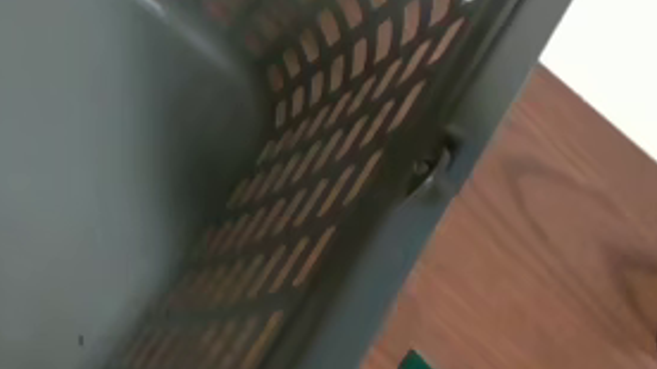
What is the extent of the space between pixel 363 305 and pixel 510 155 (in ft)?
1.36

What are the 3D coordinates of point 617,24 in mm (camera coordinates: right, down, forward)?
(213, -119, 593)

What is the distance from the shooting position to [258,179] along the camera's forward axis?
456mm

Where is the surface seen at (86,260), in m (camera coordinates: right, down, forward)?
(-0.144, 0.045, 0.451)

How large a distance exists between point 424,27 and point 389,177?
10.8 centimetres

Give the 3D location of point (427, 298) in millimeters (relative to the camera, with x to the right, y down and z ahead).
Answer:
(67, 79, 554)

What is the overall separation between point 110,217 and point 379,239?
272 mm

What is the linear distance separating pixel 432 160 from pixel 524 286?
371 mm

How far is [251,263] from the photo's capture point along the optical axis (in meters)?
0.33

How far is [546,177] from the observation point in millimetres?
624

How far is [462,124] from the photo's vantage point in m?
0.25

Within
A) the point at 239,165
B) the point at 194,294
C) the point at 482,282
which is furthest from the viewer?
the point at 482,282

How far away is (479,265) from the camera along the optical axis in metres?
0.58

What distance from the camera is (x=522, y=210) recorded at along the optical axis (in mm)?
606

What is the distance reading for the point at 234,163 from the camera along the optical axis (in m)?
0.50

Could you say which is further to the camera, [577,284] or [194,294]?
[577,284]

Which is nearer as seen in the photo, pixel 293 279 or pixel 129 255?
pixel 293 279

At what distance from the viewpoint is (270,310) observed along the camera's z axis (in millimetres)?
267

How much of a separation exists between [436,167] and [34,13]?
0.34 metres

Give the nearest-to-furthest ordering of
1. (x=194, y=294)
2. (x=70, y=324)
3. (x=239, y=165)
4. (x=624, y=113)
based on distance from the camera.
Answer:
(x=194, y=294) → (x=70, y=324) → (x=239, y=165) → (x=624, y=113)

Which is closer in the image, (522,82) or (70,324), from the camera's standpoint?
(522,82)

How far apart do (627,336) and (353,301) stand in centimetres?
45.1

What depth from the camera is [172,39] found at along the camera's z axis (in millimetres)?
508
